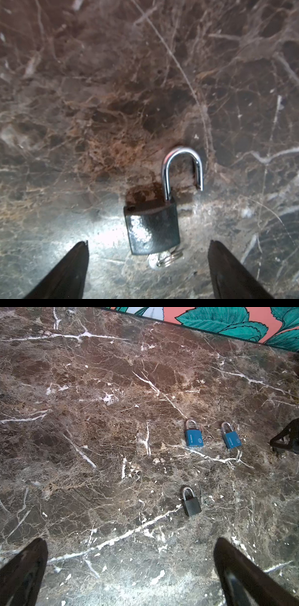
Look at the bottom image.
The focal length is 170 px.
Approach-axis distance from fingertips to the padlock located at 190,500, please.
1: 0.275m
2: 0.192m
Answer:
2
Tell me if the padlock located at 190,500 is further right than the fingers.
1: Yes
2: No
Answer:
1
